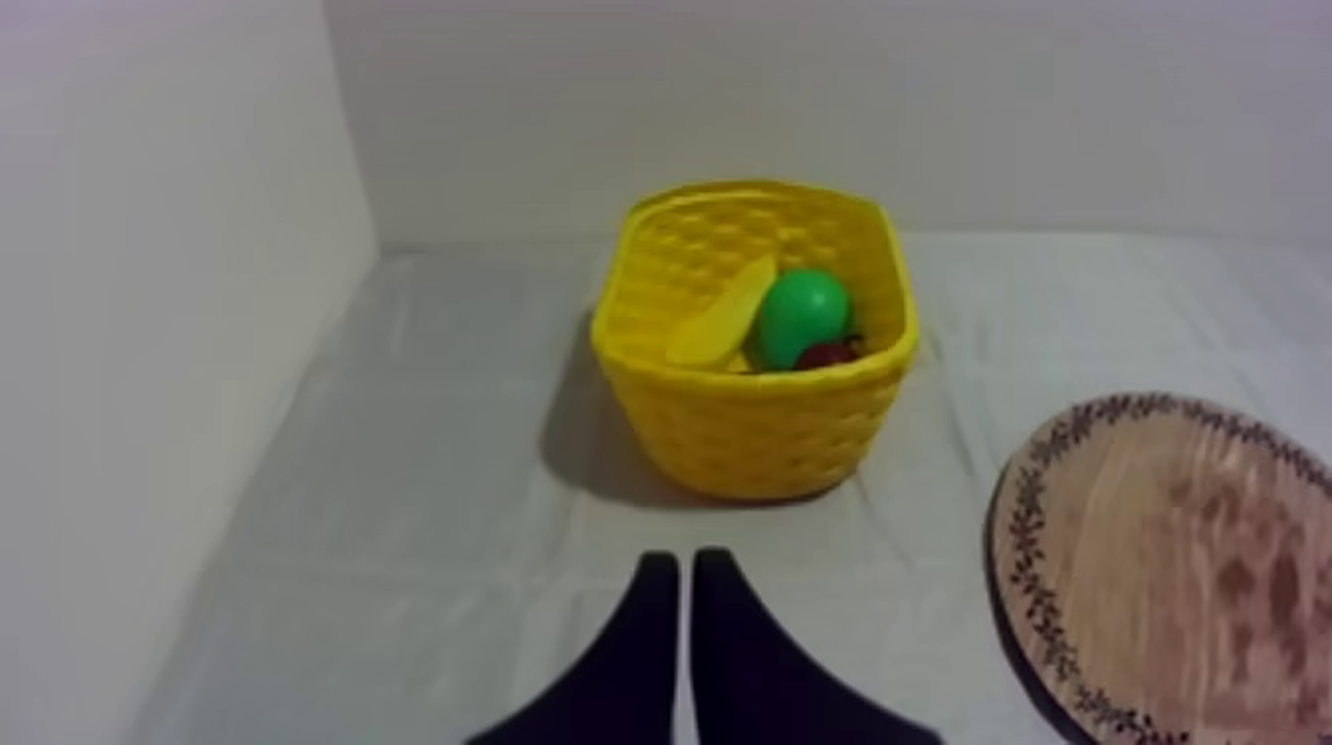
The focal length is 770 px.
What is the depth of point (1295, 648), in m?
0.314
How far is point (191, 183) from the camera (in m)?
0.447
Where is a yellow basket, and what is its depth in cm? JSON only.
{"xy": [752, 434], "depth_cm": 42.1}
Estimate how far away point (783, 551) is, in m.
0.441
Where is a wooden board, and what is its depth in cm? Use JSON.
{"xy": [1158, 535], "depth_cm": 40.2}
